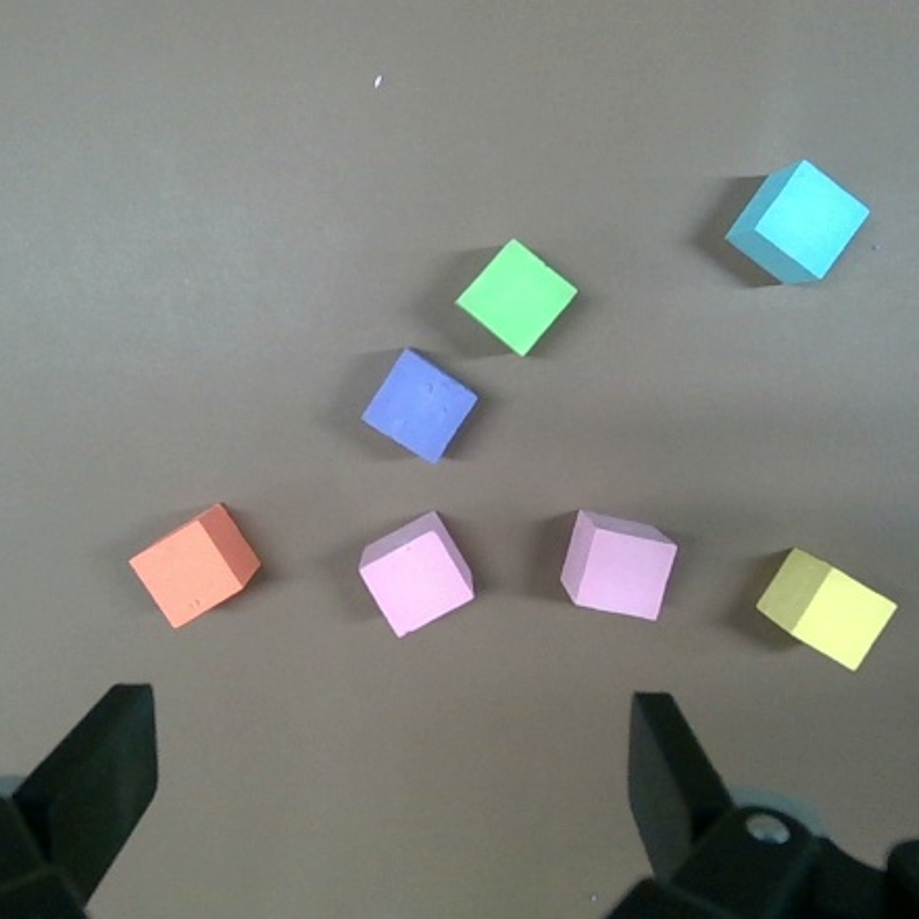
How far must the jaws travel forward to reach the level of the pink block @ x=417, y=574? 16.3 inches
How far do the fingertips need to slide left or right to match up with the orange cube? left by 6.5 inches
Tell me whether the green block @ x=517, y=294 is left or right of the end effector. right
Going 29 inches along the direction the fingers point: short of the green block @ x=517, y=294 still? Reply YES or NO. NO
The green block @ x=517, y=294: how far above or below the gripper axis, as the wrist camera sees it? up by 4.7 inches
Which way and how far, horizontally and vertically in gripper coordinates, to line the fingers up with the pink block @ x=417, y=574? left by 0.4 inches / down by 3.2 inches
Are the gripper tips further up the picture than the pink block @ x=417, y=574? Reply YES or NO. NO
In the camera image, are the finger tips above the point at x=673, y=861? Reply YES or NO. YES
